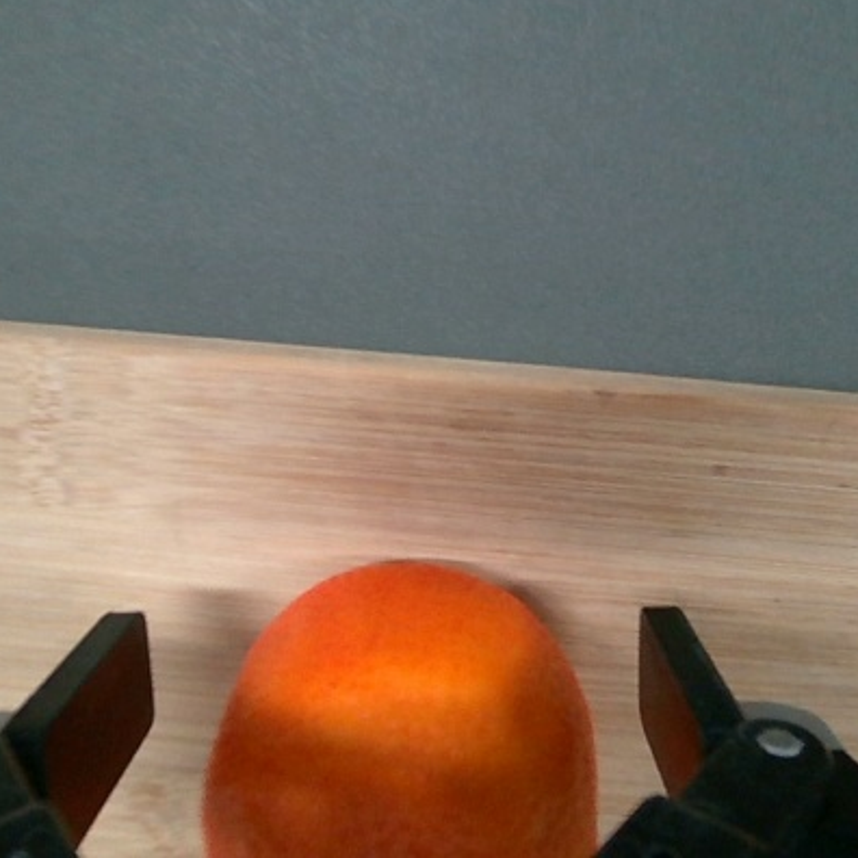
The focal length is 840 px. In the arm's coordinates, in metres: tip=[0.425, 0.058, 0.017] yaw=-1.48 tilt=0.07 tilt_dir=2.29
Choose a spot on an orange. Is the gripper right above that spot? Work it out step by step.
Orange: at (408, 711)
Spot straight below the gripper: (398, 664)
Error right in the image ~ 0.006 m
Error up in the image ~ 0.011 m, ignoring height (the point only appears below the landing spot because of the viewpoint)
Image right, in the arm's axes = (cos(yaw), sin(yaw)) = (cos(-1.48), sin(-1.48)) = (0.091, -0.996)
Image up, in the arm's axes = (-sin(yaw), cos(yaw)) = (0.996, 0.091)
Move = error right * image right + error up * image up = 0.006 * (0.091, -0.996) + 0.011 * (0.996, 0.091) = (0.012, -0.005) m
Target = tip + move = (0.425, 0.058) + (0.012, -0.005) = (0.437, 0.053) m
Length of the move = sqrt(0.012**2 + (-0.005)**2) = 0.013 m
Lined up (within 0.02 m)? 0.013 < 0.02, so yes
